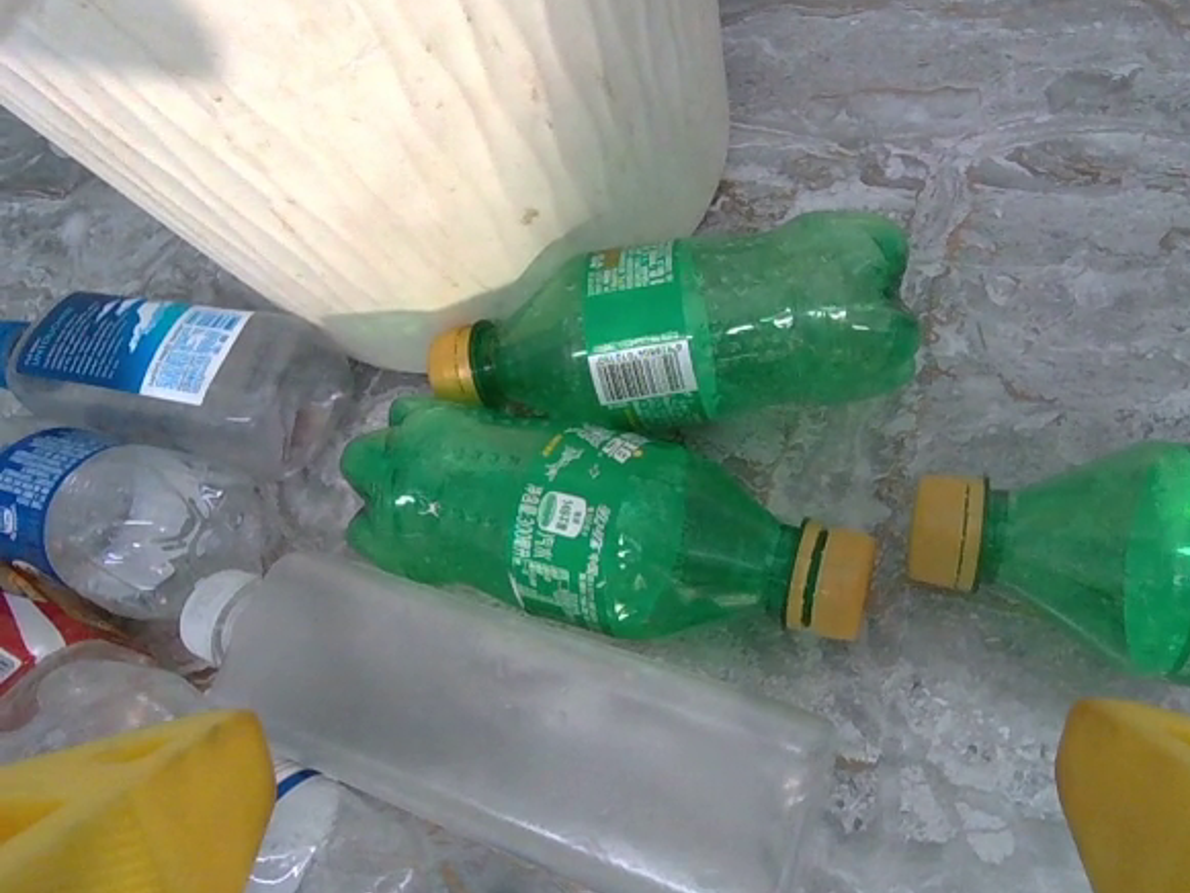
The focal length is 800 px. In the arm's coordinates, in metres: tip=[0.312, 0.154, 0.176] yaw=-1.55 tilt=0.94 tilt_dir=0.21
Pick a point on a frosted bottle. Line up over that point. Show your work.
Frosted bottle: at (658, 785)
Where the gripper would land: (780, 798)
Offset right in the picture ≈ -0.029 m
Offset up in the picture ≈ 0.004 m
Picture right, in the arm's axes = (cos(yaw), sin(yaw)) = (cos(-1.55), sin(-1.55)) = (0.021, -1.000)
Picture up, in the arm's axes = (-sin(yaw), cos(yaw)) = (1.000, 0.021)
Move = offset right * picture right + offset up * picture up = -0.029 * (0.021, -1.000) + 0.004 * (1.000, 0.021) = (0.003, 0.029) m
Goal = tip + move = (0.312, 0.154) + (0.003, 0.029) = (0.315, 0.183) m
Length of the move = sqrt(0.003^2 + 0.029^2) = 0.029 m
Lined up before the move (within 0.02 m)? 0.029 >= 0.02, so no
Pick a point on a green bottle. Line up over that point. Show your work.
Green bottle: at (1168, 549)
Where the gripper would land: (780, 798)
Offset right in the picture ≈ 0.093 m
Offset up in the picture ≈ 0.049 m
Picture right, in the arm's axes = (cos(yaw), sin(yaw)) = (cos(-1.55), sin(-1.55)) = (0.021, -1.000)
Picture up, in the arm's axes = (-sin(yaw), cos(yaw)) = (1.000, 0.021)
Move = offset right * picture right + offset up * picture up = 0.093 * (0.021, -1.000) + 0.049 * (1.000, 0.021) = (0.051, -0.092) m
Goal = tip + move = (0.312, 0.154) + (0.051, -0.092) = (0.363, 0.062) m
Length of the move = sqrt(0.051^2 + (-0.092)^2) = 0.105 m
Lined up before the move (within 0.02 m)? 0.105 >= 0.02, so no
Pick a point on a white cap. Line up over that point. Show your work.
White cap: at (216, 590)
Where the gripper would land: (780, 798)
Offset right in the picture ≈ -0.176 m
Offset up in the picture ≈ 0.066 m
Picture right, in the arm's axes = (cos(yaw), sin(yaw)) = (cos(-1.55), sin(-1.55)) = (0.021, -1.000)
Picture up, in the arm's axes = (-sin(yaw), cos(yaw)) = (1.000, 0.021)
Move = offset right * picture right + offset up * picture up = -0.176 * (0.021, -1.000) + 0.066 * (1.000, 0.021) = (0.062, 0.177) m
Goal = tip + move = (0.312, 0.154) + (0.062, 0.177) = (0.374, 0.331) m
Length of the move = sqrt(0.062^2 + 0.177^2) = 0.188 m
Lined up before the move (within 0.02 m)? 0.188 >= 0.02, so no
